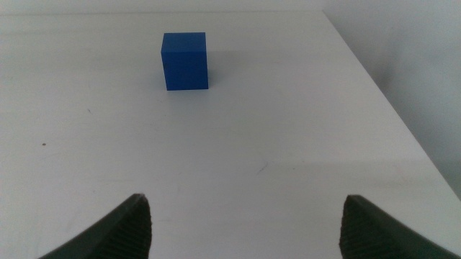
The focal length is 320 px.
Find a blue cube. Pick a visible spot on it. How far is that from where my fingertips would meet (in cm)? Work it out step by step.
Where the fingertips would meet: pixel (245, 218), depth ≈ 11.9 cm
Blue cube: pixel (185, 60), depth ≈ 37.0 cm
Ahead = object depth - fingertip depth = 37.0 - 11.9 = 25.1 cm
Right of the fingertips ≈ -5.3 cm
Down from the fingertips ≈ -11.2 cm
Distance = sqrt(ahead^2 + right^2 + down^2) = sqrt(25.1^2 + (-5.3)^2 + (-11.2)^2) = 28.0 cm
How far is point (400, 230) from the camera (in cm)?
8.8
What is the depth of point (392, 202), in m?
0.26
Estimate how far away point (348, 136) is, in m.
0.33
